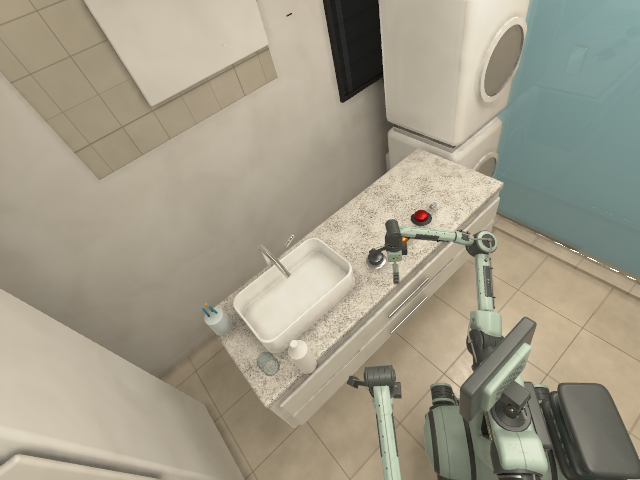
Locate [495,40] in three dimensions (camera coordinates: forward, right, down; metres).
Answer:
(1.607, 0.845, -0.960)

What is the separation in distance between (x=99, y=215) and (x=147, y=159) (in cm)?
35.3

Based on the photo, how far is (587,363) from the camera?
1919 millimetres

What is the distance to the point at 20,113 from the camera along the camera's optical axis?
4.093 ft

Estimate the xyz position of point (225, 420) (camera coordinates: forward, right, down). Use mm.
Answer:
(2140, -606, 1157)

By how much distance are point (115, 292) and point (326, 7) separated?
76.32 inches

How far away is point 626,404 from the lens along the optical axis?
176.1cm

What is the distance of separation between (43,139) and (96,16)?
515 millimetres

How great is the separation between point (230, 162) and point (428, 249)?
118.7 cm

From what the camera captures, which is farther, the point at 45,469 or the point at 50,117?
the point at 50,117

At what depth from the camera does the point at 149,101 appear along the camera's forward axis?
1475 mm

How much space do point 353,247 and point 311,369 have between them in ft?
2.140

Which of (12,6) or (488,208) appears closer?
(12,6)

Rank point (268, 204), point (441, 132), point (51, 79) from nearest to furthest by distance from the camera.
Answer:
point (51, 79)
point (441, 132)
point (268, 204)

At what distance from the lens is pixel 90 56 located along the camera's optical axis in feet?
4.231

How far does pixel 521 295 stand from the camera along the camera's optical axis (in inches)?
88.73

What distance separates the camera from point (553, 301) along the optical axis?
2.183 metres

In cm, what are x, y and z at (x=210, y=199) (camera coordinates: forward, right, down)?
(195.0, -64.0, -23.7)

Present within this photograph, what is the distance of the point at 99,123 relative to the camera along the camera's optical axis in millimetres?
1415

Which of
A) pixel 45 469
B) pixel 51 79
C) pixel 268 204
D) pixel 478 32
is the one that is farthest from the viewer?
pixel 268 204

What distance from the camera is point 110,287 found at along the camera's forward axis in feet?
5.984

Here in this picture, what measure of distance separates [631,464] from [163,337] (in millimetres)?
2326

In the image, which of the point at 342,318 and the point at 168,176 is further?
the point at 168,176
